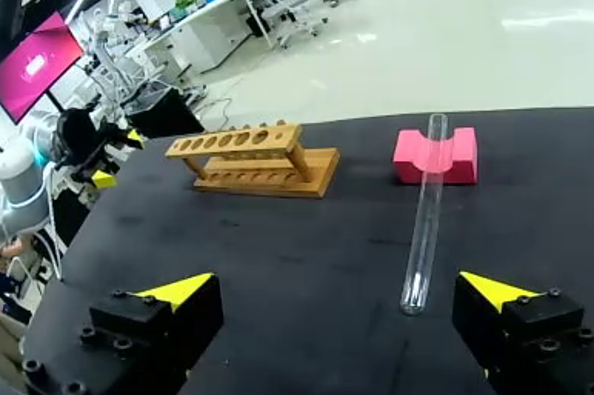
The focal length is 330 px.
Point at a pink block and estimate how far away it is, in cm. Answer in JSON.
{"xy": [453, 159], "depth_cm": 29.3}
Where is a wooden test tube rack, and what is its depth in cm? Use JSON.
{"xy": [240, 168], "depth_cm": 44.8}
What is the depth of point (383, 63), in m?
2.145
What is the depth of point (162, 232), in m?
0.438
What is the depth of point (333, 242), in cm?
32.2
